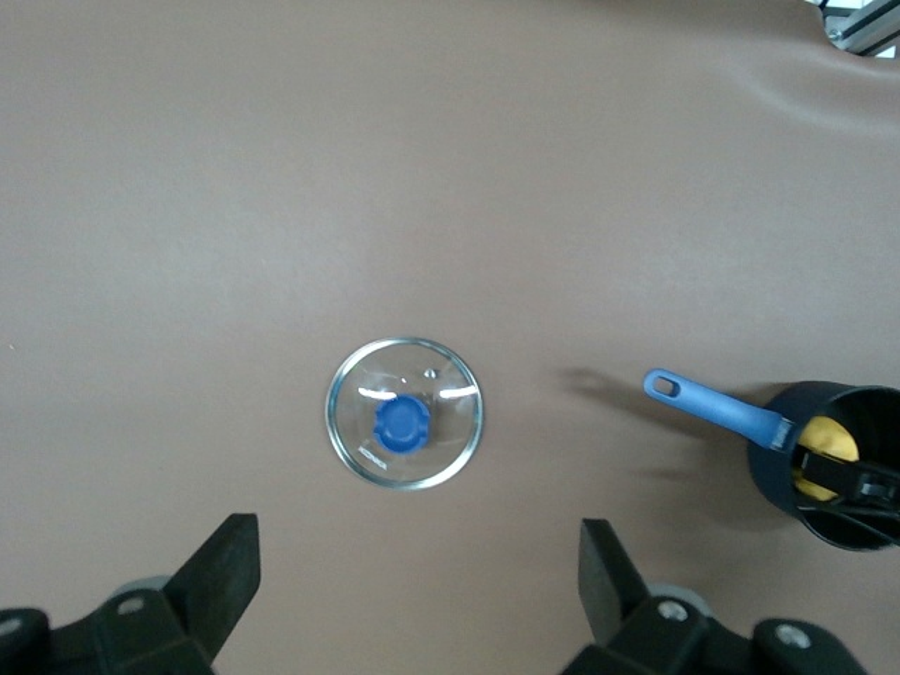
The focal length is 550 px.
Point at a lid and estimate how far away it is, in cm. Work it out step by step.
Position in the image: (404, 411)
Edges: (326, 414), (483, 414)
Apparent span = 483 - 326 = 157 px
True span ~ 17.3 cm
Depth = focal length * true span / apparent span = 550 * 17.3 / 157 = 60.6 cm
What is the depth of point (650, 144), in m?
0.598
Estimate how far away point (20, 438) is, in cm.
59.4
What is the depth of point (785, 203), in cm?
60.8
